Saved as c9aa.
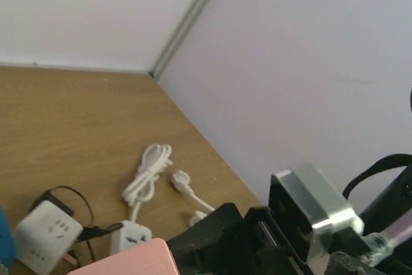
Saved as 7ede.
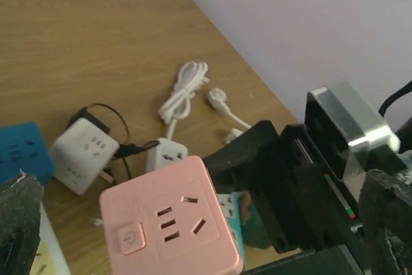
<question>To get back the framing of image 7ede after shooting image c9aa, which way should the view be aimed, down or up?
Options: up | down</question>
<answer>down</answer>
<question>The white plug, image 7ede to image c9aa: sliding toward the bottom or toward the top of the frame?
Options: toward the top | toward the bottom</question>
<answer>toward the bottom</answer>
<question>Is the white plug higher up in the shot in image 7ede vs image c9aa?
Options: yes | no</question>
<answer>yes</answer>
